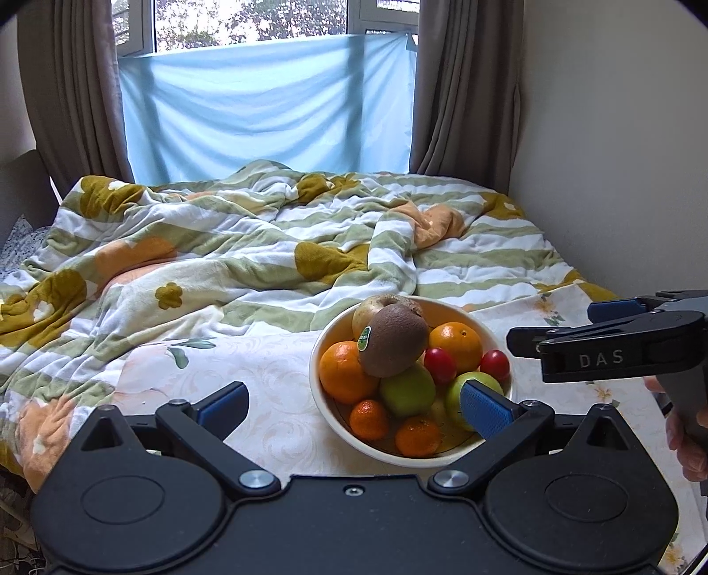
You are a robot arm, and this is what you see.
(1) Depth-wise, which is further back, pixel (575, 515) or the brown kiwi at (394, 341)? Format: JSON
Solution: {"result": "brown kiwi at (394, 341)"}
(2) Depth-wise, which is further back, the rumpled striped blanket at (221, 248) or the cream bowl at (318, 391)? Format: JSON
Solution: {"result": "rumpled striped blanket"}
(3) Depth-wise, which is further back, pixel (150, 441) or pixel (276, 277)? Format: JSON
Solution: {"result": "pixel (276, 277)"}
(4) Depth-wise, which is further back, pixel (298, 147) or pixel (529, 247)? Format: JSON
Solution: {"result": "pixel (298, 147)"}
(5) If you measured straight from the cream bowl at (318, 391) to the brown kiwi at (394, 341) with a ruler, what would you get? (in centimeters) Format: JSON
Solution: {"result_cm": 7.9}
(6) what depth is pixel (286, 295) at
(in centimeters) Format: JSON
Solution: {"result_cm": 69.0}
